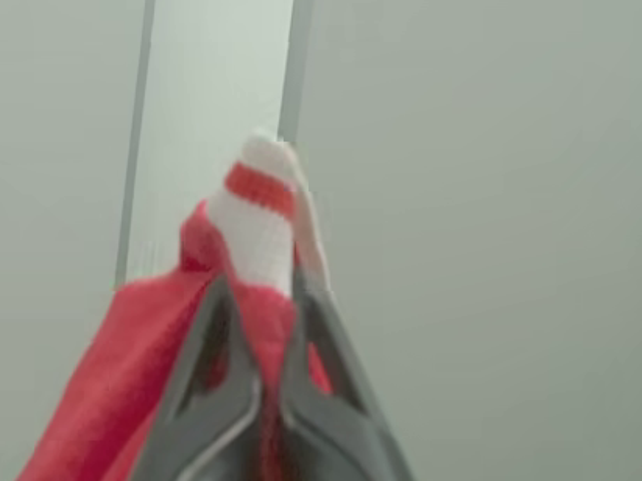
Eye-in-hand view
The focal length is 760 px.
> Tell me how far into the scene the spot at pixel <324, 2> sits, measured from the camera. I need it in centimetres. A rough figure will do. Write numbers in words.
eighty-three centimetres
> Depth estimate for the spot at pixel <443, 39>, please. I need it in centimetres. A rough figure will do. Write numbers in words.
eighty centimetres
> what is distance of the spot at pixel <508, 106> to the camera
I need it in centimetres. A rough figure will do. Write numbers in words.
seventy-eight centimetres
> what is distance of the spot at pixel <521, 198> to the camera
I need it in centimetres. A rough figure will do. Write numbers in words.
seventy-eight centimetres
> Camera distance of the spot at pixel <535, 109> (centimetres)? A rough figure will do. Write numbers in words.
seventy-eight centimetres
> depth from camera for the spot at pixel <466, 140>
I need it in centimetres. A rough figure will do. Write numbers in words.
seventy-nine centimetres
